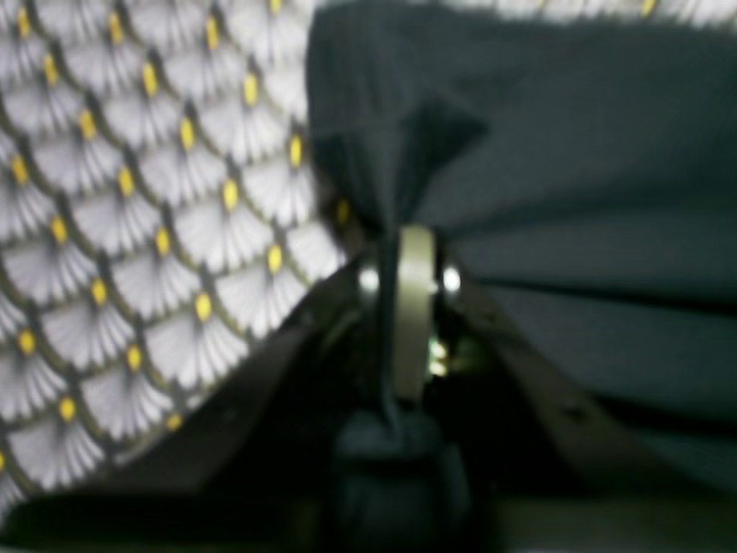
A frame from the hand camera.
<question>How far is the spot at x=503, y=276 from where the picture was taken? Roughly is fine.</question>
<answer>In camera coordinates, the spot at x=503, y=276 has a depth of 5 in.</answer>
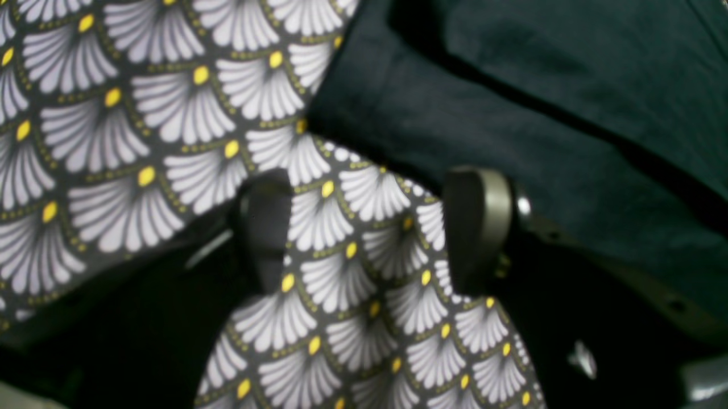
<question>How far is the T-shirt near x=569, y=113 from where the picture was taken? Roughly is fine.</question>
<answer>In camera coordinates, the T-shirt near x=569, y=113 has a depth of 7 in.</answer>
